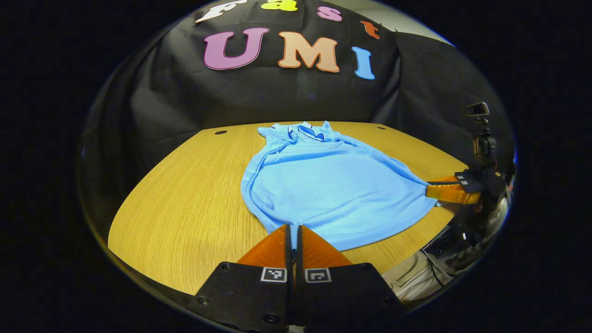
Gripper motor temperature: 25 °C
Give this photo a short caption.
Robot grippers with a blue garment on a table

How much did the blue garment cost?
Can't tell from the photo.

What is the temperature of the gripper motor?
The gripper motor is at 25 °C.

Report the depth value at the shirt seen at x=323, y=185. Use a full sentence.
The shirt seen at x=323, y=185 lies at roughly 23.5cm from the camera.

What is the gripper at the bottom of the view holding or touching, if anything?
Its orange fingers seem to be pinching the near edge of the light blue cloth.

